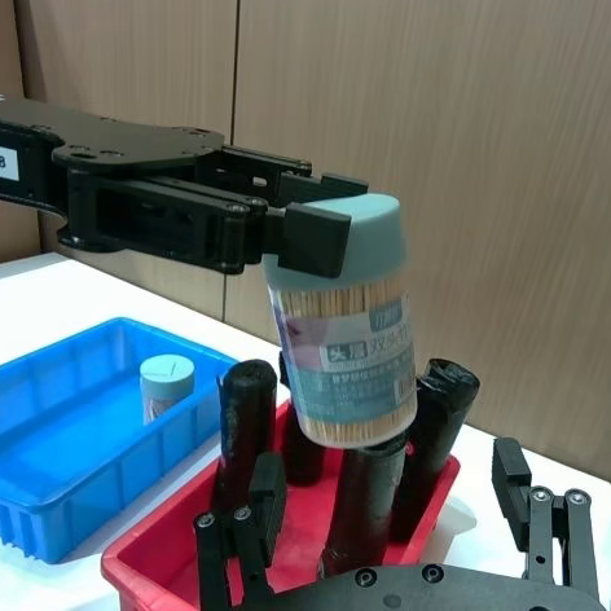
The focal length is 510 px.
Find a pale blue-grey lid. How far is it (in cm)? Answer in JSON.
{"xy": [167, 374], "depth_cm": 48.0}
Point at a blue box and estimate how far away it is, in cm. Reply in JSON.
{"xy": [61, 449], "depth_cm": 47.9}
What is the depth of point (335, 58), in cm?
57.0
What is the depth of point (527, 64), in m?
0.49
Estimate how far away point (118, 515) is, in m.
0.43
